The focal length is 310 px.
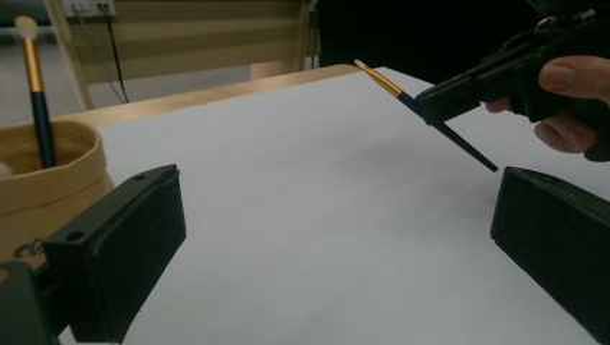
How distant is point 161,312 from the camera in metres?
0.183

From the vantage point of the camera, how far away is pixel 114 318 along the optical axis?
62mm

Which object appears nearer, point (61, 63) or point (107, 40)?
point (107, 40)

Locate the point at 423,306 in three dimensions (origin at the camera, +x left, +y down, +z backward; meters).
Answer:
(-0.077, 0.087, -0.202)

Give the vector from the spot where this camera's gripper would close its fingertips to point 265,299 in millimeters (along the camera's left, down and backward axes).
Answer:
(35, 78, -84)

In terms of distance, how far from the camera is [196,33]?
4.956 feet

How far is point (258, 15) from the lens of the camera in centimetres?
165.2

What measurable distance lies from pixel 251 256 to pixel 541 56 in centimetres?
23.5

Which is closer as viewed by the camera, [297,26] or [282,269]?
[282,269]

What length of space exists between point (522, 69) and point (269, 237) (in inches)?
8.24

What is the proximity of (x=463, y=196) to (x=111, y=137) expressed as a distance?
37.3 centimetres

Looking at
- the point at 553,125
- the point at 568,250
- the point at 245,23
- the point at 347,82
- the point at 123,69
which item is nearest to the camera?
the point at 568,250

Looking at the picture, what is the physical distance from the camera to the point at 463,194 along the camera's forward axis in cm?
30.6

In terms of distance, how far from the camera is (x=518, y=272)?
9.08 inches

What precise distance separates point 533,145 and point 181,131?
443 mm

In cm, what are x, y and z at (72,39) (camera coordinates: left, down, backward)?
(92.5, -53.0, -123.3)

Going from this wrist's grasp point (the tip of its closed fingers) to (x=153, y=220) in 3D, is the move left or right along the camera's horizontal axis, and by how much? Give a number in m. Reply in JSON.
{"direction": "left", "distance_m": 0.047}

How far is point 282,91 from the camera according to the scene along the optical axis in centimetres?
49.1

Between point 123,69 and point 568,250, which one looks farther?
point 123,69

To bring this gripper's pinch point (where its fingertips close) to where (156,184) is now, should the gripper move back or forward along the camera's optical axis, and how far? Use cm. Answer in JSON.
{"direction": "back", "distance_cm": 3.2}

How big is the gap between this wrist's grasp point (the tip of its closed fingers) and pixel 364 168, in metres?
0.225

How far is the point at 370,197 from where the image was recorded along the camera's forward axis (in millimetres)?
291

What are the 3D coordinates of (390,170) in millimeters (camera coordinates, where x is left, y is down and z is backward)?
(-91, -2, -331)

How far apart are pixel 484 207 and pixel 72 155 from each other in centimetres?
33.9

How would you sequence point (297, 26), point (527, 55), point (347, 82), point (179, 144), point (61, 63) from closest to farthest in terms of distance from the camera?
point (527, 55) → point (179, 144) → point (347, 82) → point (297, 26) → point (61, 63)

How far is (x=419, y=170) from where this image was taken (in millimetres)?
337

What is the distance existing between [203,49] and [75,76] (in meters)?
0.573
